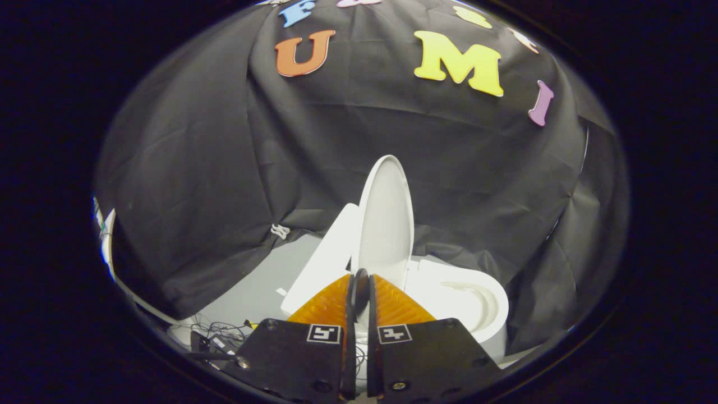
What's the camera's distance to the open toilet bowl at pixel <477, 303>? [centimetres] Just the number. 50.0
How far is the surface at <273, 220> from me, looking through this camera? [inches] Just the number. 42.6
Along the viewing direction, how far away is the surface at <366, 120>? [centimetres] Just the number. 76.9
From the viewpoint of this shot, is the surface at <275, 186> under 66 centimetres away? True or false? False
